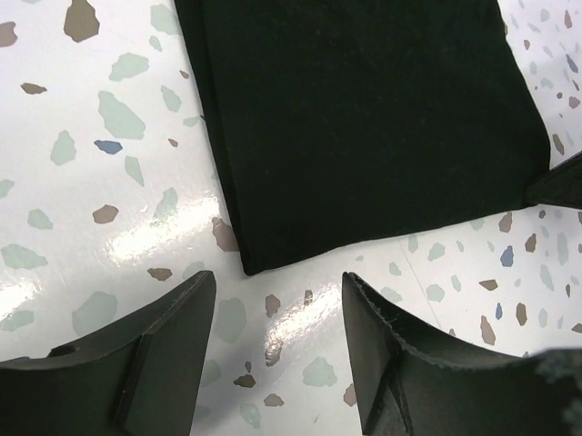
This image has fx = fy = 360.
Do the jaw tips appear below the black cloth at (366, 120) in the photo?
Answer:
Yes.
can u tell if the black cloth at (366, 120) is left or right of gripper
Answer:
Right.
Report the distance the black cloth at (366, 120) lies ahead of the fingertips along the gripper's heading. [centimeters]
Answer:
About 11.2 cm.
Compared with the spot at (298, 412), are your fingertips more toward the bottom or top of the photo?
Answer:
Top.
